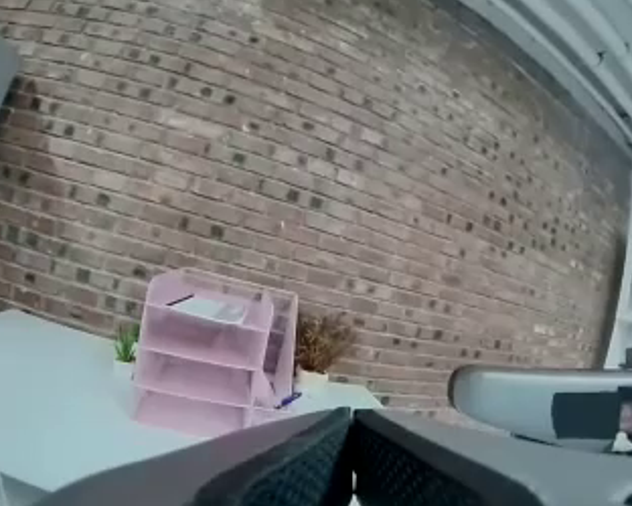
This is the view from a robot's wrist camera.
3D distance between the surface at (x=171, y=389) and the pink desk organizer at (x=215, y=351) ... 11.1 cm.
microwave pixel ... No microwave in view.
